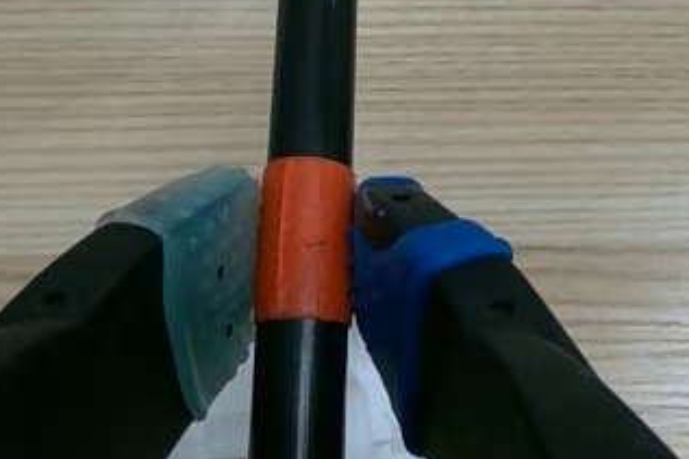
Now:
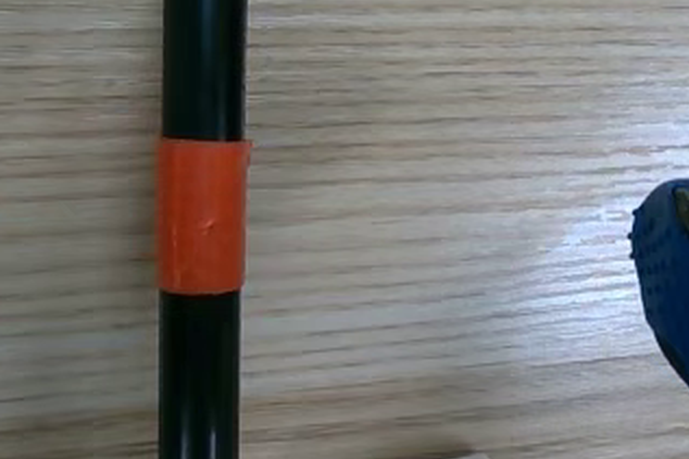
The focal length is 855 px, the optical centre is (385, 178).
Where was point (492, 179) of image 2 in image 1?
[429, 125]
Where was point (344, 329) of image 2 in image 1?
hidden
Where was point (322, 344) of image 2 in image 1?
hidden
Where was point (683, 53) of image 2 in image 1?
[551, 50]
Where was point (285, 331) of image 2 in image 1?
hidden
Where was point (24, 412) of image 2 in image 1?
hidden
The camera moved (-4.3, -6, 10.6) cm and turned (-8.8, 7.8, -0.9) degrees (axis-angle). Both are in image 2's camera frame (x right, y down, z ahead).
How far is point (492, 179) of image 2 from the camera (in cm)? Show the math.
Same point in image 1: (429, 125)
Lens distortion: small
Without the rotation = (429, 125) rotated by (8.8, -7.8, 0.9) degrees = (314, -10)
Shift in y = -10 − 179 = -189 px
Pixels from centre = -10 − 178 = -188 px
Depth = (focal length × move down − pixels from centre × move ahead) / shift = (855 × (-6) − (-188) × 10.6) / (-189) = (-5130 − (-1992.8)) / (-189) = -3137.2 / (-189) = 16.6 cm
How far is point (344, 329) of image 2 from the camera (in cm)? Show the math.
Same point in image 1: hidden, so can't triangulate
Depth by eye ≈ 16.1 cm
